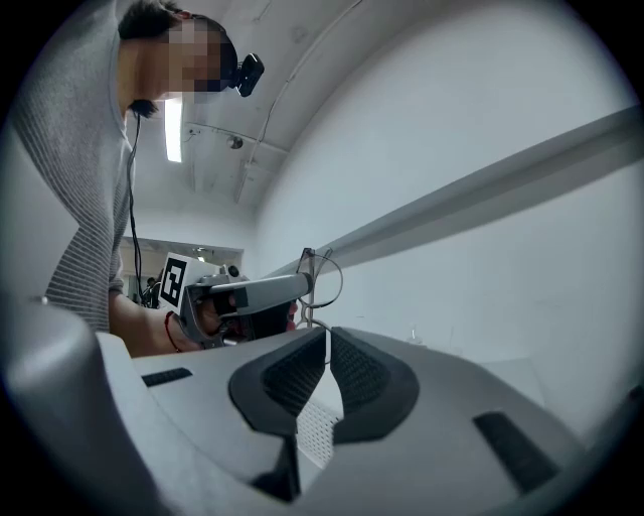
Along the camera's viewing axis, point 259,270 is 104.8 inches out.
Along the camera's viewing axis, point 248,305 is 5.2 inches out.
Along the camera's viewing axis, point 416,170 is 22.1 inches out.
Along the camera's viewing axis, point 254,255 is 130.0 inches out.
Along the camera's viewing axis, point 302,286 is 5.9 inches out.
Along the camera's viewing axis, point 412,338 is 25.0 inches out.
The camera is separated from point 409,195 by 23.1 inches.
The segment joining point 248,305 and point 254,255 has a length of 138.5 inches.
